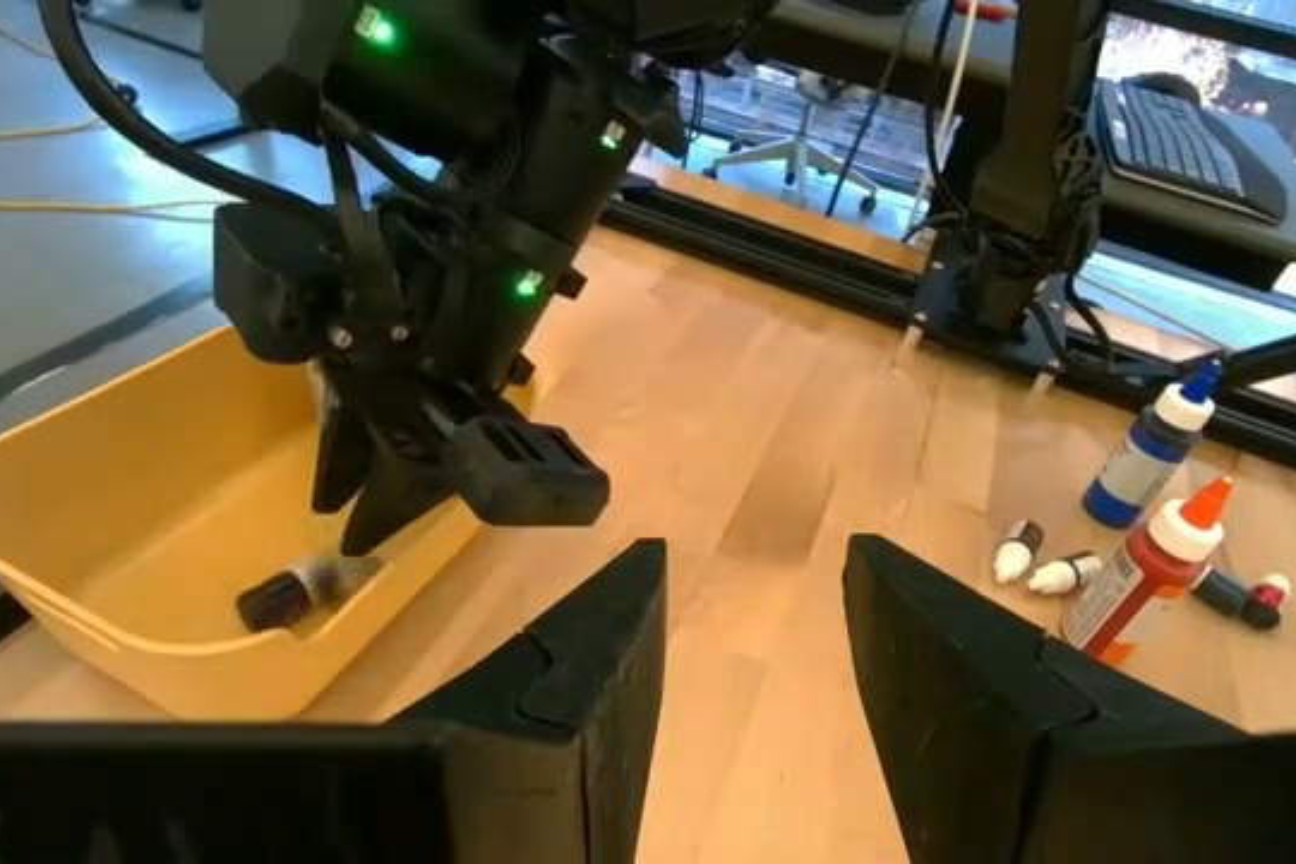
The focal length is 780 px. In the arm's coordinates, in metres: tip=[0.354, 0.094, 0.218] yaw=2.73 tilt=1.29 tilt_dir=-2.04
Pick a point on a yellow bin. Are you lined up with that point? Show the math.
Yellow bin: pixel (126, 507)
Where the gripper would land if it went straight down: below the picture
Error right in the picture ≈ -0.226 m
Error up in the picture ≈ 0.174 m
Picture right, in the arm's axes = (cos(yaw), sin(yaw)) = (cos(2.73), sin(2.73)) = (-0.916, 0.400)
Picture up, in the arm's axes = (-sin(yaw), cos(yaw)) = (-0.400, -0.916)
Move = error right × picture right + error up × picture up = -0.226 × (-0.916, 0.400) + 0.174 × (-0.400, -0.916) = (0.137, -0.250) m
Target = tip + move = (0.354, 0.094) + (0.137, -0.250) = (0.491, -0.156) m
Distance to move = √(0.137² + (-0.250)²) = 0.285 m
Lined up (within 0.02 m)? 0.285 ≥ 0.02, so no
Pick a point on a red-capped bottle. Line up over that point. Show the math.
Red-capped bottle: pixel (1155, 565)
Where the gripper would land if it went straight down: below the picture
Error right in the picture ≈ 0.238 m
Error up in the picture ≈ 0.177 m
Picture right, in the arm's axes = (cos(yaw), sin(yaw)) = (cos(2.73), sin(2.73)) = (-0.916, 0.400)
Picture up, in the arm's axes = (-sin(yaw), cos(yaw)) = (-0.400, -0.916)
Move = error right × picture right + error up × picture up = 0.238 × (-0.916, 0.400) + 0.177 × (-0.400, -0.916) = (-0.289, -0.067) m
Target = tip + move = (0.354, 0.094) + (-0.289, -0.067) = (0.065, 0.027) m
Distance to move = √((-0.289)² + (-0.067)²) = 0.297 m
Lined up before moving (within 0.02 m)? 0.297 ≥ 0.02, so no
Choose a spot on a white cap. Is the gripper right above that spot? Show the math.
White cap: pixel (1182, 411)
Where the gripper would land if it went straight down: below the picture
Error right in the picture ≈ 0.298 m
Error up in the picture ≈ 0.287 m
Picture right, in the arm's axes = (cos(yaw), sin(yaw)) = (cos(2.73), sin(2.73)) = (-0.916, 0.400)
Picture up, in the arm's axes = (-sin(yaw), cos(yaw)) = (-0.400, -0.916)
Move = error right × picture right + error up × picture up = 0.298 × (-0.916, 0.400) + 0.287 × (-0.400, -0.916) = (-0.388, -0.144) m
Target = tip + move = (0.354, 0.094) + (-0.388, -0.144) = (-0.034, -0.050) m
Distance to move = √((-0.388)² + (-0.144)²) = 0.414 m
Lined up (within 0.02 m)? 0.414 ≥ 0.02, so no
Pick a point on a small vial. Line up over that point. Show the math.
Small vial: pixel (1023, 538)
Where the gripper would land if it went straight down: below the picture
Error right in the picture ≈ 0.223 m
Error up in the picture ≈ 0.248 m
Picture right, in the arm's axes = (cos(yaw), sin(yaw)) = (cos(2.73), sin(2.73)) = (-0.916, 0.400)
Picture up, in the arm's axes = (-sin(yaw), cos(yaw)) = (-0.400, -0.916)
Move = error right × picture right + error up × picture up = 0.223 × (-0.916, 0.400) + 0.248 × (-0.400, -0.916) = (-0.303, -0.138) m
Target = tip + move = (0.354, 0.094) + (-0.303, -0.138) = (0.051, -0.044) m
Distance to move = √((-0.303)² + (-0.138)²) = 0.333 m
Lined up before moving (within 0.02 m)? 0.333 ≥ 0.02, so no
